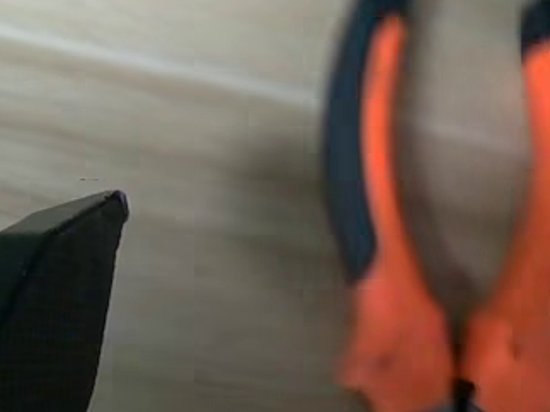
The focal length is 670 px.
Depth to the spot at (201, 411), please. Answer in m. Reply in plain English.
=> The spot at (201, 411) sits about 0.140 m away.
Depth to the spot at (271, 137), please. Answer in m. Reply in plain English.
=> The spot at (271, 137) sits about 0.150 m away.
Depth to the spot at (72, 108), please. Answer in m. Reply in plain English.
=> The spot at (72, 108) sits about 0.150 m away.
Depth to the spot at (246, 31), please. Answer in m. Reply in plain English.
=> The spot at (246, 31) sits about 0.154 m away.
